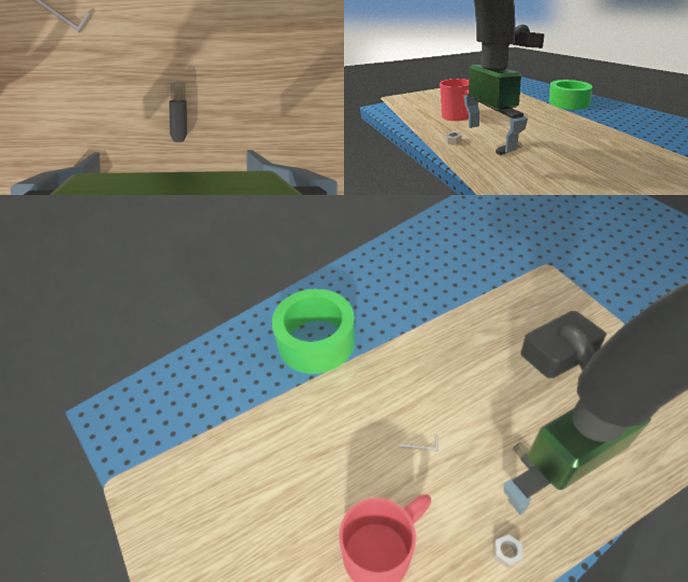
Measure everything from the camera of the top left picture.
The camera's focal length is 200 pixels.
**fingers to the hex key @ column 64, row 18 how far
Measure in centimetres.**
14.2 centimetres

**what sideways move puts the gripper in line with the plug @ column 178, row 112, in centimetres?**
right 0.4 centimetres

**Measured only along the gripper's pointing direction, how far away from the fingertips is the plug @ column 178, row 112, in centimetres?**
1.8 centimetres

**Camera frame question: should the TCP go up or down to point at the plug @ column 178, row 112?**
up

